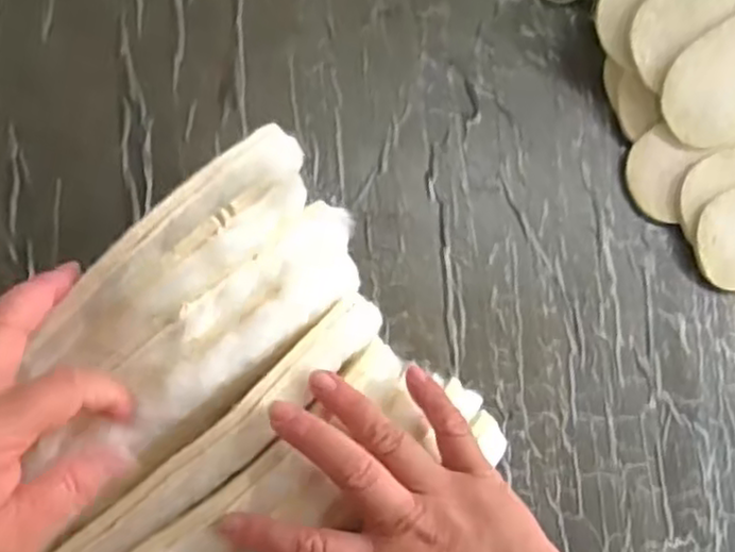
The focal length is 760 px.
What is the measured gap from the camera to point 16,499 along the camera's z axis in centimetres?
28.9

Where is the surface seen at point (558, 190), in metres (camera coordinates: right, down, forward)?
(0.121, -0.051, 0.491)

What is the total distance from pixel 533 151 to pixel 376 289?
0.446 ft

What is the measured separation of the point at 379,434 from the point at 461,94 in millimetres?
252

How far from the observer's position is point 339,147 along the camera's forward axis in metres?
0.478

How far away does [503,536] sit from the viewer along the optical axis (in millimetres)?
316

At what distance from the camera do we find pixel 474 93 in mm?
498

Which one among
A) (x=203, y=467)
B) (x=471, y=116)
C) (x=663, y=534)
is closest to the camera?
(x=203, y=467)

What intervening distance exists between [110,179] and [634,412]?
0.344 meters

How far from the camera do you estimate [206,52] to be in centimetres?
47.7

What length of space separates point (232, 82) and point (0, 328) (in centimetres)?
21.8

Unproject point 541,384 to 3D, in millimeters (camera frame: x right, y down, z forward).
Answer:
(107, 68, 460)

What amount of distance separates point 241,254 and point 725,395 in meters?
0.319

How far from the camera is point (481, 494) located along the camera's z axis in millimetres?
328

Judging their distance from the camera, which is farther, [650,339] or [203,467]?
[650,339]

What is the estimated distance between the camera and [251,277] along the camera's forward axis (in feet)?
1.179

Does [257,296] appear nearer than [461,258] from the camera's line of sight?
Yes

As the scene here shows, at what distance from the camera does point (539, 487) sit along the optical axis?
1.452 feet

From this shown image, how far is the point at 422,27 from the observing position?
50.3cm

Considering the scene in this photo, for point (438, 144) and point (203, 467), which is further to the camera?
point (438, 144)

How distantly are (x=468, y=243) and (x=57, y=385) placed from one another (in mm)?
260

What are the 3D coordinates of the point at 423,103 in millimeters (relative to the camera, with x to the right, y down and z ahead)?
(35, -103, 491)

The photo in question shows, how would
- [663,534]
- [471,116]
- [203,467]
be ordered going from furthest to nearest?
[471,116] > [663,534] > [203,467]
